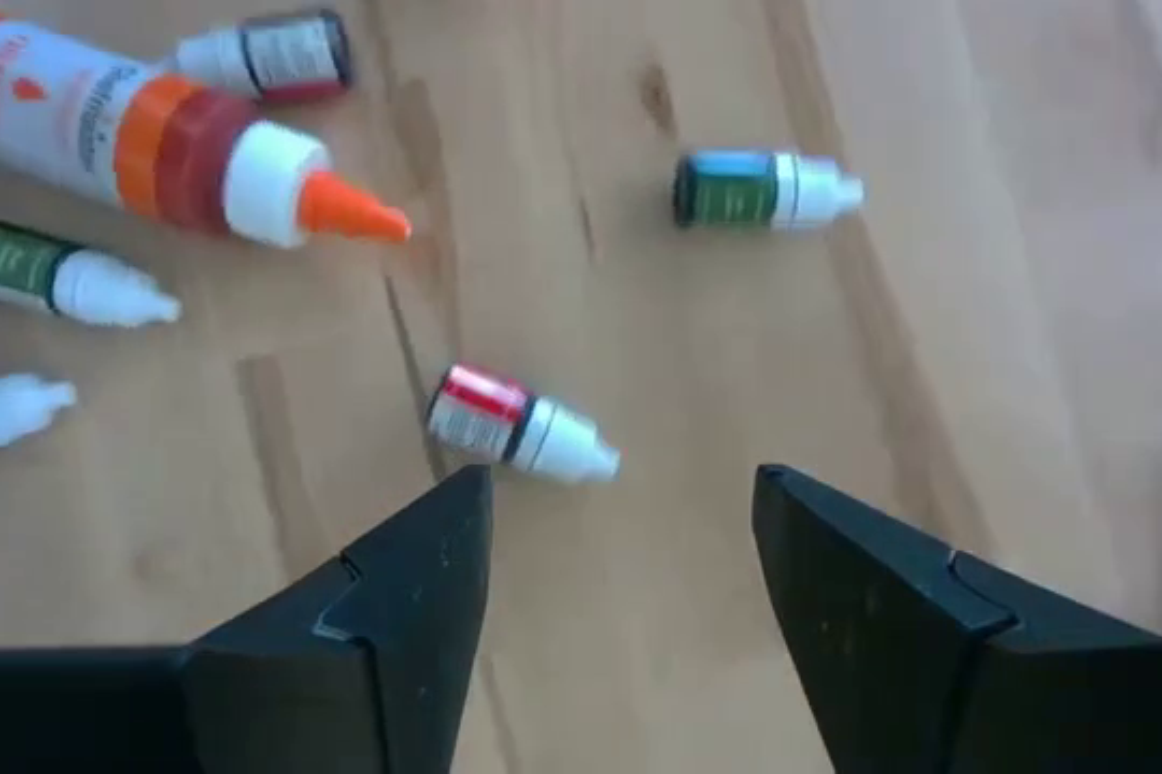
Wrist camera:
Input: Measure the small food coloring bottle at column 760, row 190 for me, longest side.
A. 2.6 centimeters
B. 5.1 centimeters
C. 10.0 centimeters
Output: B
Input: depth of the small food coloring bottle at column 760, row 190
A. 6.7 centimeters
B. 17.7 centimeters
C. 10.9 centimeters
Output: B
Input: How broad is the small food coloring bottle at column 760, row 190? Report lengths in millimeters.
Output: 19 millimeters
